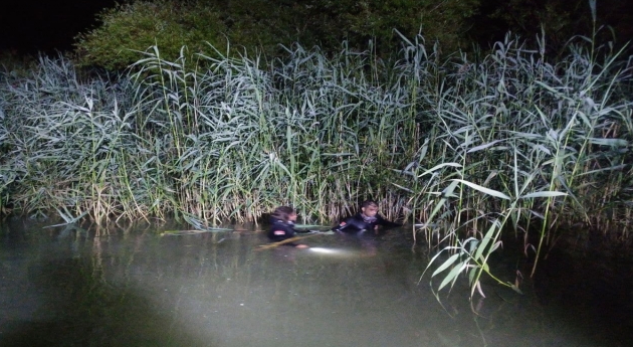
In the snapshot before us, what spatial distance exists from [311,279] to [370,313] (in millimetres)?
737

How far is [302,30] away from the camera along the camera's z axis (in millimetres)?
9326

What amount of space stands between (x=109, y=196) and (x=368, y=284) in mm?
2781

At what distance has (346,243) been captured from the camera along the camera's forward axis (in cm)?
542

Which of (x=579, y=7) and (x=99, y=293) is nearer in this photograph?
(x=99, y=293)

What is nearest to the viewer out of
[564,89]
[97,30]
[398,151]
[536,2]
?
[564,89]

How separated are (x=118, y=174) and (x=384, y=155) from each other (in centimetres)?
254

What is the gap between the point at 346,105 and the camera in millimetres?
5734

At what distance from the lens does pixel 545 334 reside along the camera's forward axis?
359 cm

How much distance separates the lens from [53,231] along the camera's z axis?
18.8ft

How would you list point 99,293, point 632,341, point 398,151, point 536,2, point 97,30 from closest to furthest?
point 632,341, point 99,293, point 398,151, point 97,30, point 536,2

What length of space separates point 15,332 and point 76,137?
9.46ft

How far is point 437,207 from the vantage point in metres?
3.97

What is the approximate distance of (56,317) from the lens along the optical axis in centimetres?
372

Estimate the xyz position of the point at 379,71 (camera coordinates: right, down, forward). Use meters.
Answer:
(0.65, -1.05, 6.65)

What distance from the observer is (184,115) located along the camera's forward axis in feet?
21.1

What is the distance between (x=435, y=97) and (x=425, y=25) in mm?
2855

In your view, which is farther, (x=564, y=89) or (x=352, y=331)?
(x=564, y=89)

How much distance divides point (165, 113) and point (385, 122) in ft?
6.95

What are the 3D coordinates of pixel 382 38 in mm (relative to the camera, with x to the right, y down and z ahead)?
(854, -1746, 8336)

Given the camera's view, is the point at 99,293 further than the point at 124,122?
No

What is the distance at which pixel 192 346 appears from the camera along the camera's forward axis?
11.0 feet

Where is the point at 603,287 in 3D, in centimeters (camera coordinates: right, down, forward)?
(192, 76, 431)
